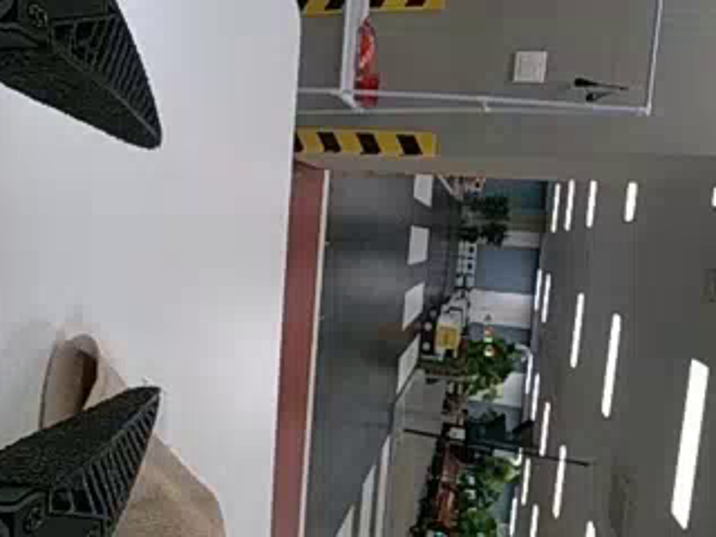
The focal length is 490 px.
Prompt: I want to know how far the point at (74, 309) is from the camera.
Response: 33 cm

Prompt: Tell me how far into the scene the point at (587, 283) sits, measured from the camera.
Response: 798 cm

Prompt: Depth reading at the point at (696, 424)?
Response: 359 cm

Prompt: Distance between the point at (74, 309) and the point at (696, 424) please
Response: 438 cm

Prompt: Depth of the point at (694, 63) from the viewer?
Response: 186 cm

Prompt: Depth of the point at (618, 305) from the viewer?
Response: 606 cm

